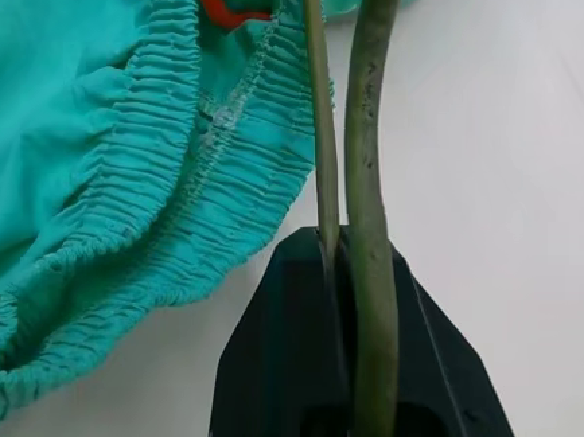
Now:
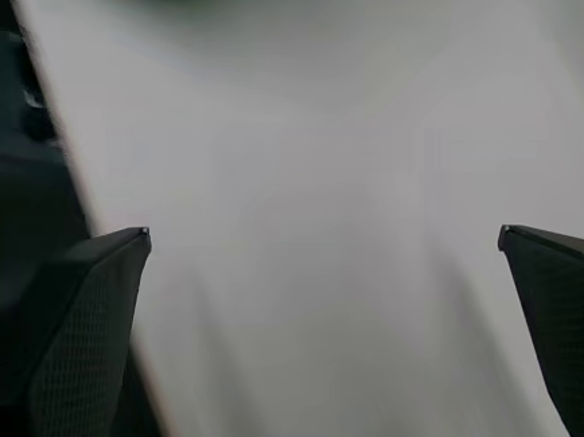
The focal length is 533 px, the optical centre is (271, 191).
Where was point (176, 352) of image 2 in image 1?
out of view
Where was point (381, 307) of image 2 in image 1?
out of view
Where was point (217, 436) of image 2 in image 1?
out of view
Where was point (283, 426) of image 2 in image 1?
out of view
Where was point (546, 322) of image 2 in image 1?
on the gripper
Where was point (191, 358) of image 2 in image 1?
out of view
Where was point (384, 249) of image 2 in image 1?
out of view
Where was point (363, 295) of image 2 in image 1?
out of view
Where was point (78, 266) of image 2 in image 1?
on the gripper
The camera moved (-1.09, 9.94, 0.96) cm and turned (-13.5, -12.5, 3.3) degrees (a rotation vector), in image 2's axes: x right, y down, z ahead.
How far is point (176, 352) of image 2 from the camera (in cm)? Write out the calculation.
In image 1: out of view, so can't triangulate
Depth ~ 15.3 cm
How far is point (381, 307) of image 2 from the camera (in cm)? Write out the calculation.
In image 1: out of view, so can't triangulate
Depth ~ 16.0 cm
